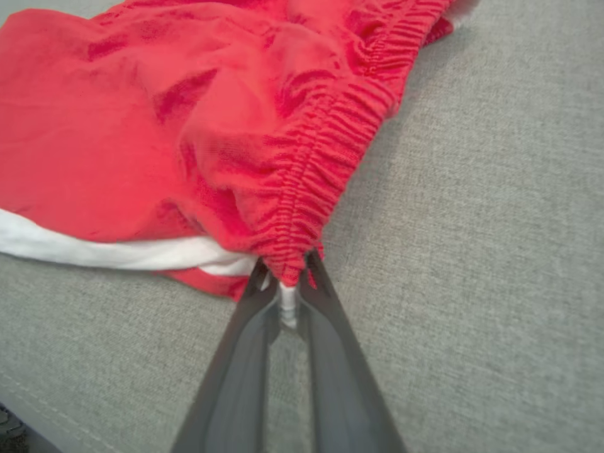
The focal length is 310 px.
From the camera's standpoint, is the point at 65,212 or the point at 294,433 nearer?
the point at 294,433

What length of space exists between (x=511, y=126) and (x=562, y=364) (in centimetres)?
9.0

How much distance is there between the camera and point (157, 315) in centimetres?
11.4

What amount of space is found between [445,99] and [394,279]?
88 millimetres

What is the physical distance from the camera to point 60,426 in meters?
0.109

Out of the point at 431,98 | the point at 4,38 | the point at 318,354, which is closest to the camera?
the point at 318,354

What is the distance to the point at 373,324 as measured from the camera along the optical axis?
0.337ft

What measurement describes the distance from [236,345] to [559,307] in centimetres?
9.8

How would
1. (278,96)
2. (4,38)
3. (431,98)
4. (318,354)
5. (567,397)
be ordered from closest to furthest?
1. (318,354)
2. (567,397)
3. (278,96)
4. (431,98)
5. (4,38)

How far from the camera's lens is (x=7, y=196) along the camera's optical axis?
0.140 meters

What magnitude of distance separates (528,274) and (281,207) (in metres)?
0.082

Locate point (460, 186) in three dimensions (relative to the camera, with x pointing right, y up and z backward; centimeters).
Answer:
(5.9, 1.5, -11.9)

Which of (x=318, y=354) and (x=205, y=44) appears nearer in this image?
(x=318, y=354)

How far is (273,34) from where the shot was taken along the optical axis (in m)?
0.139

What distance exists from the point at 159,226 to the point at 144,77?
0.292ft

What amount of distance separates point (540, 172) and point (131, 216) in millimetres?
161

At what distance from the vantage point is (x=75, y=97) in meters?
0.165

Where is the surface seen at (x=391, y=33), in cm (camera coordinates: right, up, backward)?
(3.6, 7.8, -12.5)

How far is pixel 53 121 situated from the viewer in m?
0.160

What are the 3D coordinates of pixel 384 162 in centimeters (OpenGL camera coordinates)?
(3.3, 2.6, -12.8)

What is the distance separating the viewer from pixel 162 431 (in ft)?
0.334

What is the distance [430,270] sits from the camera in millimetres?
107

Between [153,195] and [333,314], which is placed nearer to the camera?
[333,314]
